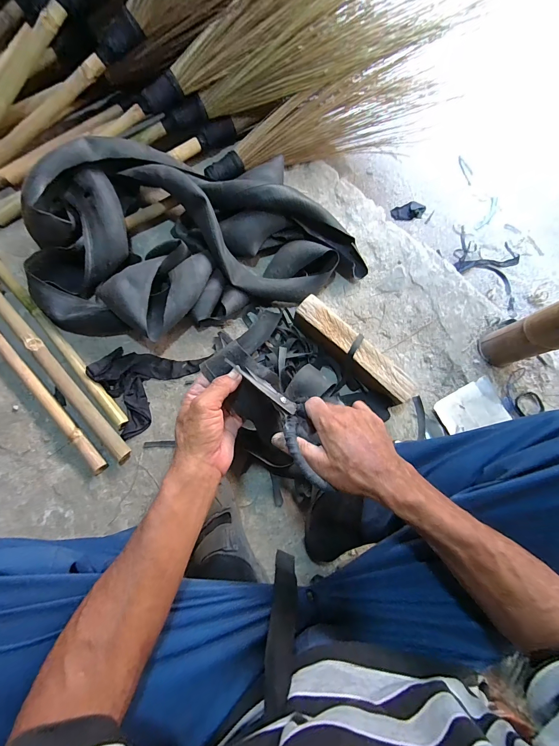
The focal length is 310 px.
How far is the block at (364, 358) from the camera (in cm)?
70.2
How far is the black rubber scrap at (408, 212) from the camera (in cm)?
121.1
